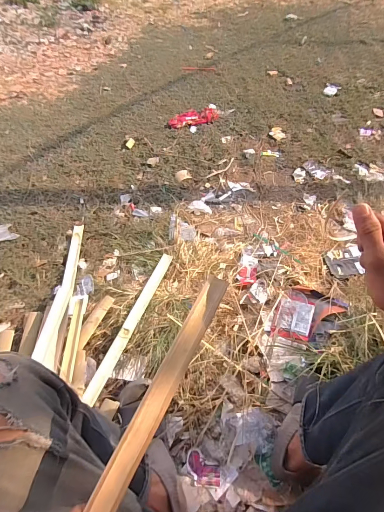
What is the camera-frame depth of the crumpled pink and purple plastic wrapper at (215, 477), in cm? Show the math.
Opposite edges: (186, 459), (230, 487)
Real size across the line of sight ≈ 12.5 cm
Apparent size = √((230 − 186)² + (487 − 459)²) = 52 px
Focal length ≈ 290 px
Depth = focal length × real size / apparent size = 290 × 12.5 / 52 = 69.7 cm
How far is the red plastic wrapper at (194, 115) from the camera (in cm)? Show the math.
Opposite edges: (167, 125), (221, 111)
Real size across the line of sight ≈ 30.8 cm
Apparent size = √((221 − 167)² + (125 − 111)²) = 56 px
Depth = focal length × real size / apparent size = 290 × 30.8 / 56 = 159.5 cm
